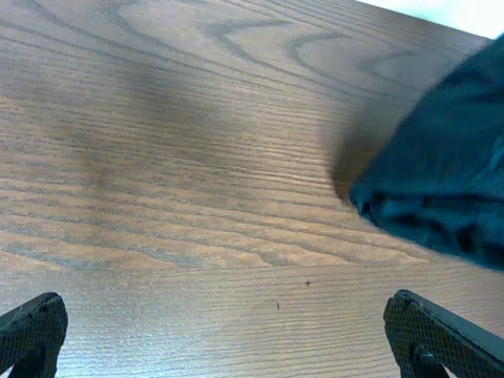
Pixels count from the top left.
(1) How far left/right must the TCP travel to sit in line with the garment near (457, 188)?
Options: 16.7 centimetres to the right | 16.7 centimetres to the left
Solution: 16.7 centimetres to the right
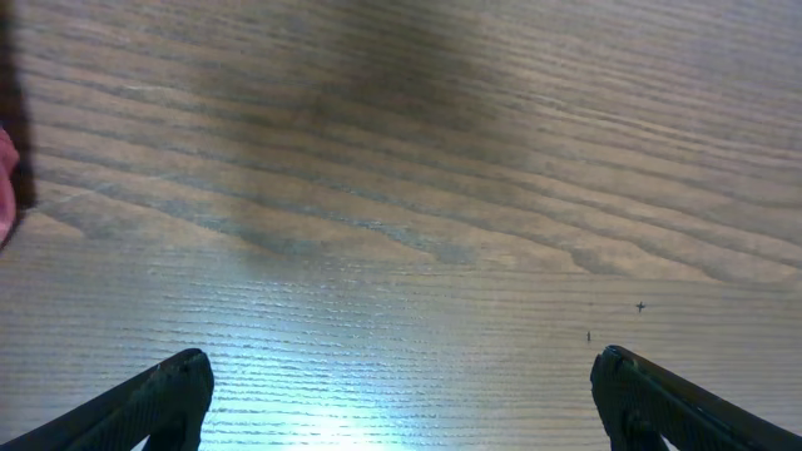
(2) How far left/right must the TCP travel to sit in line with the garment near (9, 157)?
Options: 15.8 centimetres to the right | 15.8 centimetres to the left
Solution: 15.8 centimetres to the left
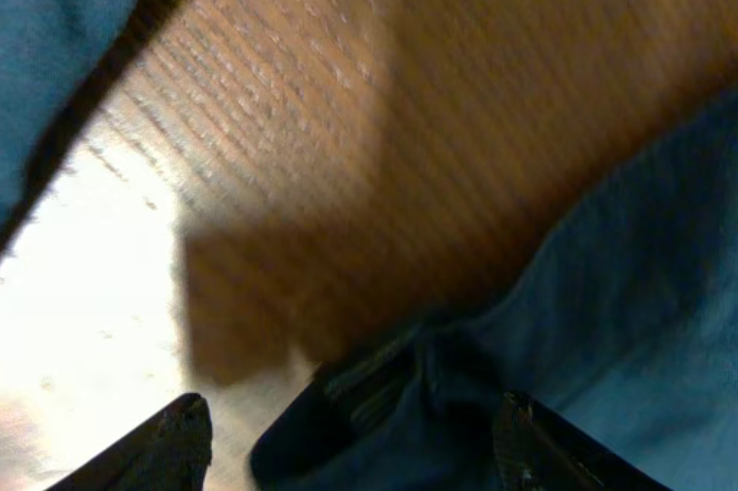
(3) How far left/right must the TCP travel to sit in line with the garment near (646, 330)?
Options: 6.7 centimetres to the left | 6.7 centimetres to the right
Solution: 6.7 centimetres to the right
